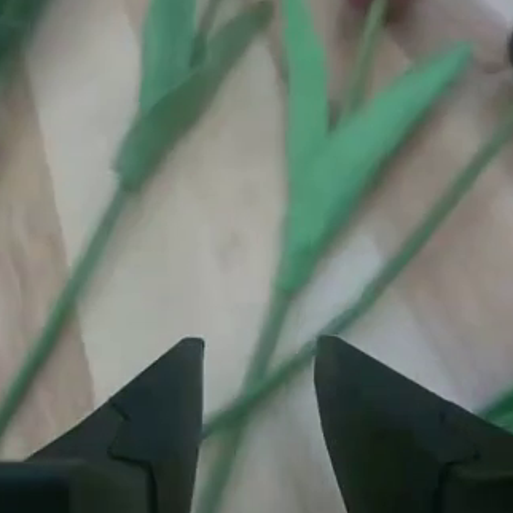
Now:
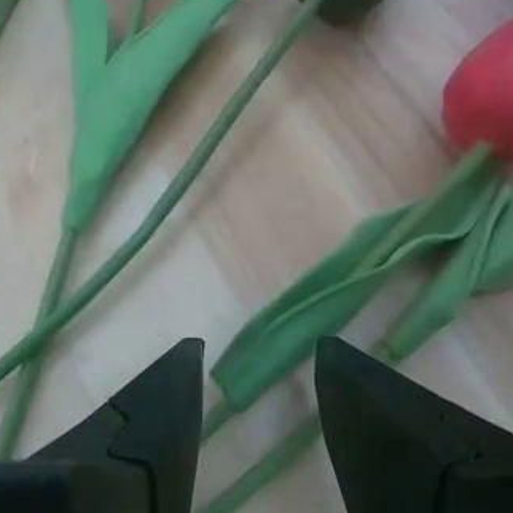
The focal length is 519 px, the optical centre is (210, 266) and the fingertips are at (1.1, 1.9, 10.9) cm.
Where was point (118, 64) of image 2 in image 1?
[341, 134]
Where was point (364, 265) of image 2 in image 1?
out of view
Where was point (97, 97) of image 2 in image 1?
[318, 164]
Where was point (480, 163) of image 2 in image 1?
out of view
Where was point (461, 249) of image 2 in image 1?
out of view
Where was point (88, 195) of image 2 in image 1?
[305, 259]
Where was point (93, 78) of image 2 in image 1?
[314, 145]
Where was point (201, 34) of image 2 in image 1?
[419, 112]
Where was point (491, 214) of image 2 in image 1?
out of view
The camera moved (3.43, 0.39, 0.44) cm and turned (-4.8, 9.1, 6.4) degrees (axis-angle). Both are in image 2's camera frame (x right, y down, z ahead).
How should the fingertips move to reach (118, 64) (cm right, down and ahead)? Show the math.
Same point in image 1: (341, 134)
Lens distortion: small
With the camera's turn undone = (341, 134) rotated by (4.8, -9.1, -6.4) degrees = (241, 81)
Shift in x = 241 − 118 = 123 px
Pixels from centre = 241 − 210 = 31 px
Depth = (focal length × move right − pixels from centre × move ahead) ÷ shift = (519 × 3.43 − 31 × 0.44) ÷ 123 = (1780.17 − 13.64) ÷ 123 = 1766.53 ÷ 123 = 14.4 cm
Right of the camera = (x − centre x) × depth ÷ focal length = (118 − 210) × 14.4 ÷ 519 = -2.6 cm
Down from the camera = (y − centre y) × depth ÷ focal length = (64 − 266) × 14.4 ÷ 519 = -5.6 cm
Offset = (right, down, depth) − fingertips = (-2.6, -5.6, 14.4) − (1.1, 1.9, 10.9) = (-3.7, -7.5, 3.5) cm
Would closing now pinch that exact spot? no
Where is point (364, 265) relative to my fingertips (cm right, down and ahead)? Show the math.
Same point in image 1: out of view, so can't triangulate
Depth ≈ 12.3 cm
Right of the camera = (x − centre x) × depth ÷ focal length = (364 − 210) × 12.3 ÷ 519 = 3.6 cm
Down from the camera = (y − centre y) × depth ÷ focal length = (265 − 266) × 12.3 ÷ 519 = 0.0 cm
Offset = (right, down, depth) − fingertips = (3.6, 0.0, 12.3) − (1.1, 1.9, 10.9) = (2.5, -1.9, 1.4) cm
Would closing now pinch that exact spot? no
